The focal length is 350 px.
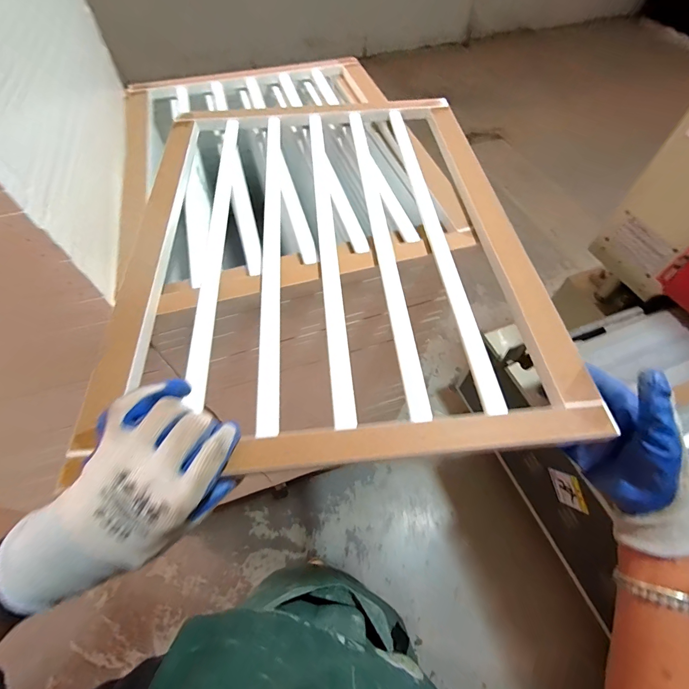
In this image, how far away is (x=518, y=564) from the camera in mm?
1346

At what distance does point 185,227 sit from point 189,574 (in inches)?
56.31

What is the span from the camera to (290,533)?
1393 millimetres

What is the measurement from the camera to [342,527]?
141.6 cm

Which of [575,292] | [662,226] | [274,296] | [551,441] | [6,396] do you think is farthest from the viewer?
[575,292]

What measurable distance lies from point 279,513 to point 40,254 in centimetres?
135.2

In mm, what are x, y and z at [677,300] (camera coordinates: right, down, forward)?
(795, -104, 824)

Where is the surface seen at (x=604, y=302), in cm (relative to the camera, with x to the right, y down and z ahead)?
(81.5, -12.9, 108.2)

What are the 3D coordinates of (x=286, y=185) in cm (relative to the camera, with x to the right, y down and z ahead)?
(-8.5, -23.5, 52.2)

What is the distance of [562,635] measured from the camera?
1.133 metres

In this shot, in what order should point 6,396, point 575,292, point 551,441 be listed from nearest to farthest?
point 551,441
point 6,396
point 575,292

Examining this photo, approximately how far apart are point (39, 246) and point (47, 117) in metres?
0.166

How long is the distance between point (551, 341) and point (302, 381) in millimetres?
378

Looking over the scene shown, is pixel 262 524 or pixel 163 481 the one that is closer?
pixel 163 481

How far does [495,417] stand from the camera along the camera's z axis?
29.9 centimetres

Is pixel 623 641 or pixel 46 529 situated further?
pixel 623 641

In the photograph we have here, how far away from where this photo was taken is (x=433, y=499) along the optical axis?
56.84 inches

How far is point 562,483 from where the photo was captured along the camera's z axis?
1.103 m

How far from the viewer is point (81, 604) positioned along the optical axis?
1254 millimetres

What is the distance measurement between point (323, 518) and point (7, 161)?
145.5 centimetres

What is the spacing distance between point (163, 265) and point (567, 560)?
1.519 meters

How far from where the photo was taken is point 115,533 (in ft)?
0.724

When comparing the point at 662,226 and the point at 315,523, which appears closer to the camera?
the point at 662,226
